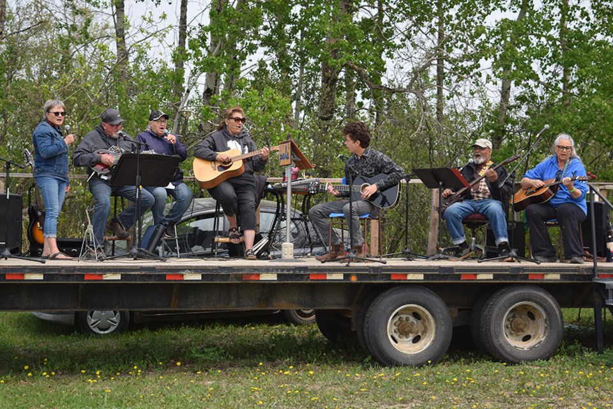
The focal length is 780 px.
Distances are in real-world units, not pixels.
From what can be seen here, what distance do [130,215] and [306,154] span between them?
7115 mm

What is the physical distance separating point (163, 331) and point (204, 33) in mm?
9424

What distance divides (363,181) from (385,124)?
855 cm

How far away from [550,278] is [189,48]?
10.2 meters

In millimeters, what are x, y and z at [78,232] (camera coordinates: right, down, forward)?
(-3871, 471, 13289)

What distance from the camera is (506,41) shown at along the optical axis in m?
18.3

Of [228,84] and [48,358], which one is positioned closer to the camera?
[48,358]

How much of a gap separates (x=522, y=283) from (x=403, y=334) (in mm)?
1253

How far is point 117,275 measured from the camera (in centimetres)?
624

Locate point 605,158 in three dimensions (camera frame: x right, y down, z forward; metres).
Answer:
(6.17, -0.96, 16.17)

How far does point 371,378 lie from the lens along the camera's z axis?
258 inches

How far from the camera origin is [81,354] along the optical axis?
304 inches

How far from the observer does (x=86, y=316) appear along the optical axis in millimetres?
8758

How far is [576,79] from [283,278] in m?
13.2

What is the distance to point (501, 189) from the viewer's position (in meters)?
8.12

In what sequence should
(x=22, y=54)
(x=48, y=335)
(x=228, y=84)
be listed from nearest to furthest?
(x=48, y=335) < (x=228, y=84) < (x=22, y=54)

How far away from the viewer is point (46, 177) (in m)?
7.21

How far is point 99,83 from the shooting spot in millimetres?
15547

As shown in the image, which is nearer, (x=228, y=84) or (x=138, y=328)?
(x=138, y=328)

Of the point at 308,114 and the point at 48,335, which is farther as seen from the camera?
the point at 308,114

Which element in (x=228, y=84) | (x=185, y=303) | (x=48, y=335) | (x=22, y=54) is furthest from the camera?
(x=22, y=54)

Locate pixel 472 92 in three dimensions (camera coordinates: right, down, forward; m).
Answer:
(3.70, -2.49, 17.42)

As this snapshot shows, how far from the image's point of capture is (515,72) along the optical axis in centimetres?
1784
